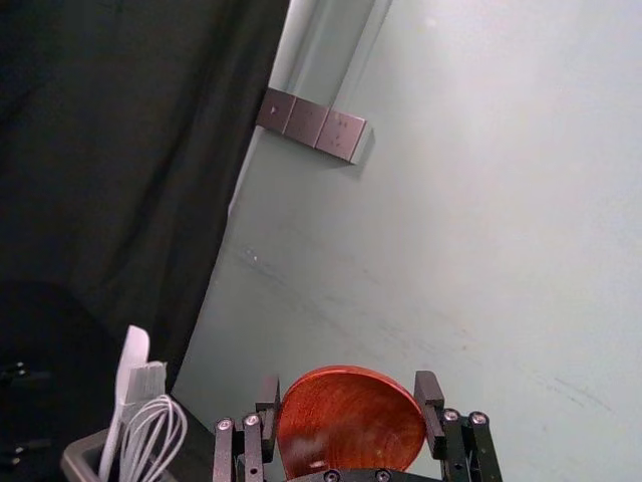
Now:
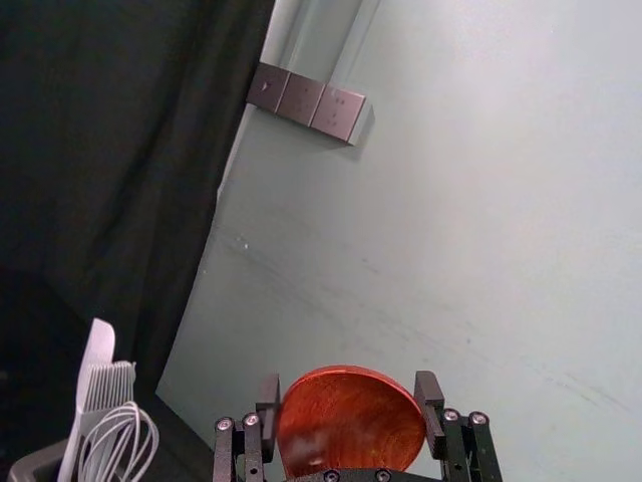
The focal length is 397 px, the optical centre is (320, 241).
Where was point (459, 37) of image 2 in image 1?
[452, 66]
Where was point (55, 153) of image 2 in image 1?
[82, 174]
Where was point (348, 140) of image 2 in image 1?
[350, 159]
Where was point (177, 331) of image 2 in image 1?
[190, 338]
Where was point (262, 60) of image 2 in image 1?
[270, 86]
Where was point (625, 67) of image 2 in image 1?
[601, 96]
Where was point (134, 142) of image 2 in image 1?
[153, 162]
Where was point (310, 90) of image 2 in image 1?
[315, 114]
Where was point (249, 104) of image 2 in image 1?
[258, 126]
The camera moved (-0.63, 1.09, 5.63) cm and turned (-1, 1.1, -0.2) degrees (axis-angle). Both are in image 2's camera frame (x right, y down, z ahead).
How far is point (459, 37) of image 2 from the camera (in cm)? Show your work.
Same point in image 1: (452, 66)
Lens distortion: small
Without the rotation = (452, 66) rotated by (1, -1.1, 0.2) degrees = (445, 59)
Disparity in y = 59 - 37 = 22 px
Pixels from centre = 59 - 241 = -182 px
Depth = (focal length × move down - pixels from centre × move ahead) / disparity = (397 × 1.09 - (-182) × 5.63) / 22 = (432.73 - (-1024.66)) / 22 = 1457.39 / 22 = 66.2 cm
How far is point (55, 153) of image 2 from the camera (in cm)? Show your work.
Same point in image 1: (82, 174)
Lens distortion: small
Without the rotation = (82, 174) rotated by (1, -1.1, 0.2) degrees = (71, 165)
Disparity in x = 71 - 55 = 16 px
Pixels from centre = 71 - 320 = -249 px
Depth = (focal length × move right - pixels from centre × move ahead) / disparity = (397 × (-0.63) - (-249) × 5.63) / 16 = (-250.11 - (-1401.87)) / 16 = 1151.76 / 16 = 72.0 cm
